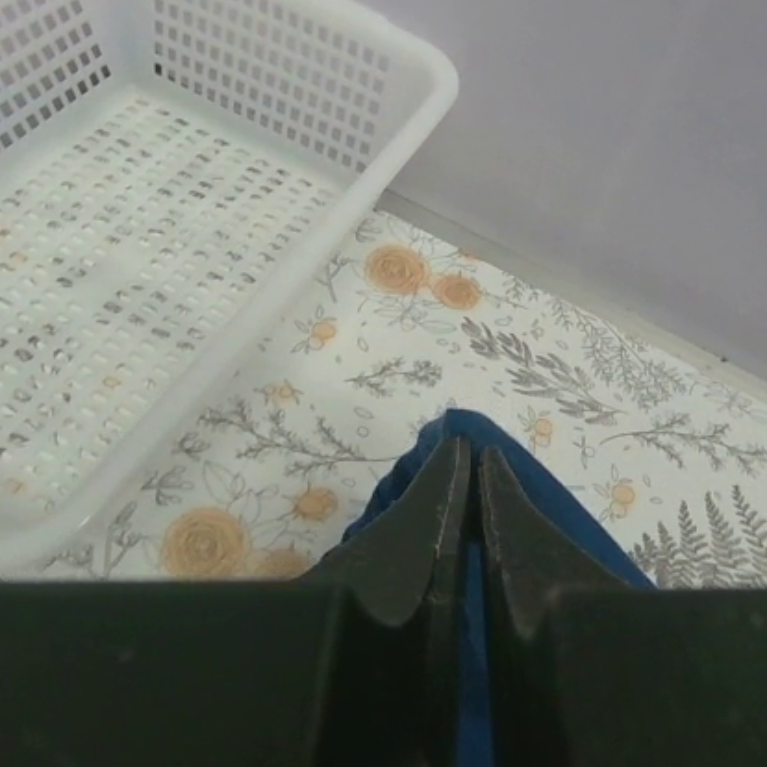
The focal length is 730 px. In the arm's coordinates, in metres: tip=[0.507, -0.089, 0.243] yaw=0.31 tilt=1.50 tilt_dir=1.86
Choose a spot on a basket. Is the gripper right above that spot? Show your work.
Basket: pixel (141, 201)
Where the gripper would land: (361, 690)
Offset right in the picture ≈ -0.161 m
Offset up in the picture ≈ 0.269 m
Picture right, in the arm's axes = (cos(yaw), sin(yaw)) = (cos(0.31), sin(0.31)) = (0.952, 0.305)
Picture up, in the arm's axes = (-sin(yaw), cos(yaw)) = (-0.305, 0.952)
Move = offset right × picture right + offset up × picture up = -0.161 × (0.952, 0.305) + 0.269 × (-0.305, 0.952) = (-0.235, 0.207) m
New position = tip + move = (0.507, -0.089) + (-0.235, 0.207) = (0.272, 0.118) m
Length of the move = √((-0.235)² + 0.207²) = 0.313 m
Lined up (within 0.02 m)? 0.313 ≥ 0.02, so no
